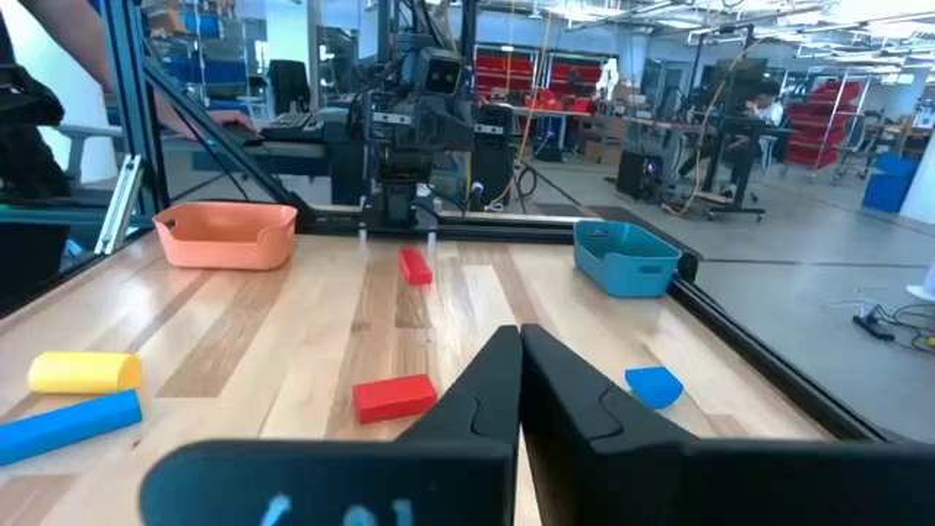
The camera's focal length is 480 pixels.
If this photo were cut into a left photo and a right photo, which one, left or right, would the yellow block located at (79, 373) mostly be missing from?
right

Numbering them 1 and 2 from the left in this photo, which gets number 1, the short red bar block located at (401, 396) or the yellow block located at (79, 373)?
the yellow block

